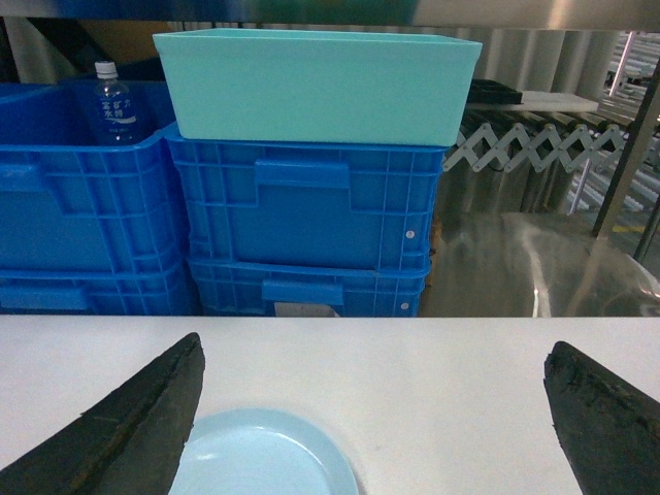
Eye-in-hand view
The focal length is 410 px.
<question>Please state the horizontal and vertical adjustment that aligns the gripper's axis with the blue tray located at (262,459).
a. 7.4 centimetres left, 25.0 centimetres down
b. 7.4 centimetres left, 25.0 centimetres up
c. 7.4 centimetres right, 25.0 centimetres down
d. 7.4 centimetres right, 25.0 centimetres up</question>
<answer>a</answer>
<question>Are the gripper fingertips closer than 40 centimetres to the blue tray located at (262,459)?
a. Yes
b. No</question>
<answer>a</answer>
